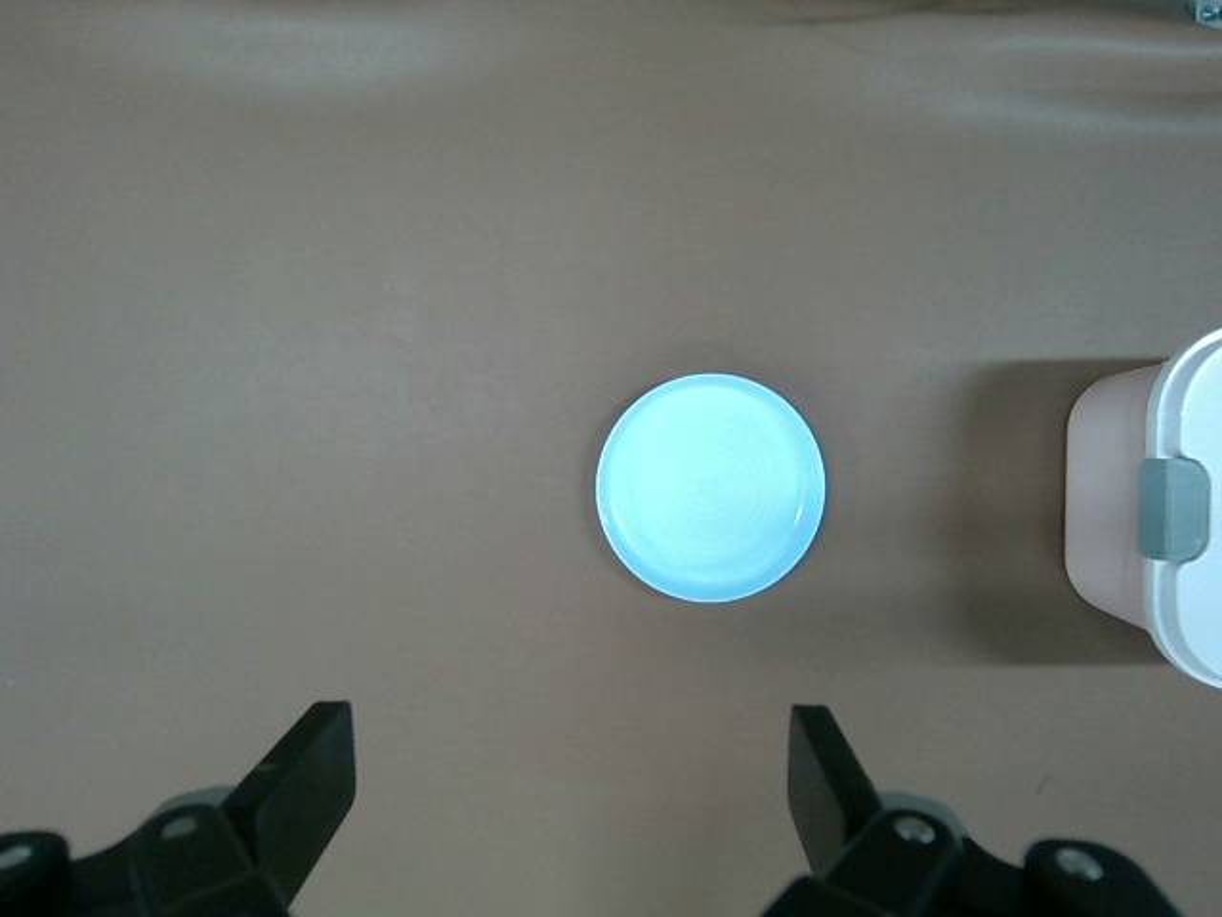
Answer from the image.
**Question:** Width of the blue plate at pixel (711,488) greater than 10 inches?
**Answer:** No

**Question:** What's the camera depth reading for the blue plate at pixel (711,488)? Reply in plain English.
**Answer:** Estimated at 24.2 inches.

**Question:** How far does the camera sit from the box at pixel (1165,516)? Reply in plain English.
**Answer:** Close to 18.3 inches.

